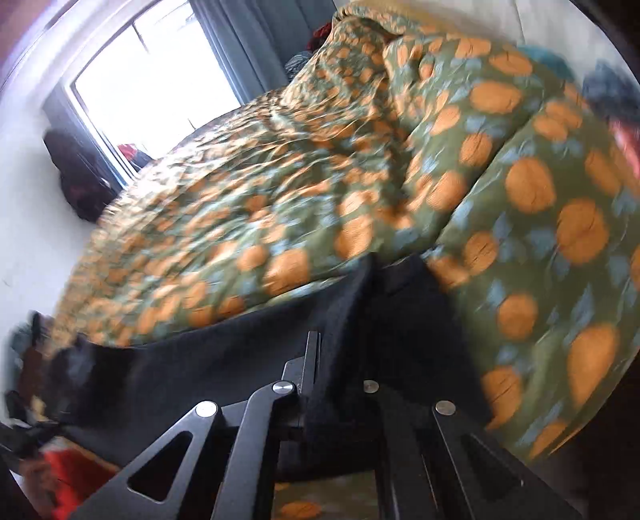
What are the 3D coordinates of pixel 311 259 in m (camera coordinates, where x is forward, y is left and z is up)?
(0.234, 0.009, 0.016)

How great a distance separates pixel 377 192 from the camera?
0.265 meters

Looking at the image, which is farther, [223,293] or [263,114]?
[263,114]

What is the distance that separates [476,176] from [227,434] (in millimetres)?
199

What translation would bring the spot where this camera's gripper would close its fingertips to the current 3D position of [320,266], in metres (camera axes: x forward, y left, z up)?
(0.097, 0.002, 0.045)

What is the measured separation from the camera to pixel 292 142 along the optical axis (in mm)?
447

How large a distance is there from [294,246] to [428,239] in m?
0.131

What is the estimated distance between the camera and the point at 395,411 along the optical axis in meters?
0.067

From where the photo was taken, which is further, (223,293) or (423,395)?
(223,293)

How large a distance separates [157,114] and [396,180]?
3104 millimetres

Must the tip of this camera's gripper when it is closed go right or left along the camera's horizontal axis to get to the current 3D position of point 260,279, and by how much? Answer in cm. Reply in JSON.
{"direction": "left", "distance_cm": 6.1}

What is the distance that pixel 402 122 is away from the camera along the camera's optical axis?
353 millimetres

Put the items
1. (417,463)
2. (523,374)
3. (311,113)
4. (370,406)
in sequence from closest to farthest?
1. (417,463)
2. (370,406)
3. (523,374)
4. (311,113)

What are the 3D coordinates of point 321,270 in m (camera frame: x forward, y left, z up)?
(0.222, 0.000, 0.005)

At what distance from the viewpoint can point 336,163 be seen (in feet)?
1.173

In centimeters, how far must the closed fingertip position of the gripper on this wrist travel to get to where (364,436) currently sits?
6.8

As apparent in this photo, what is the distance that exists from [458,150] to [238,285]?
0.772 feet

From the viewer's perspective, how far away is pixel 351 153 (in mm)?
360

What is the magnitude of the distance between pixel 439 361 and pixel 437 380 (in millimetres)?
11

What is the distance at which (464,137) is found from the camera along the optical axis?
14.9cm

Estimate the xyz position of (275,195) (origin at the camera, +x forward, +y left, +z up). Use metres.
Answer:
(0.360, 0.070, 0.122)

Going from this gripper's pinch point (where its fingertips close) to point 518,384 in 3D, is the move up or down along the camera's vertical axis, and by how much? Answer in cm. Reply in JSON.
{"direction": "down", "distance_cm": 2.3}

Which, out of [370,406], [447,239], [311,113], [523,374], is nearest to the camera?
[370,406]

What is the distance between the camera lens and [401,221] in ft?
0.715

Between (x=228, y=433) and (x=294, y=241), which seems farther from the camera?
(x=294, y=241)

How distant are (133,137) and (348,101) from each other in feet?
11.118

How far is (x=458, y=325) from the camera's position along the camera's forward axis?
0.131 metres
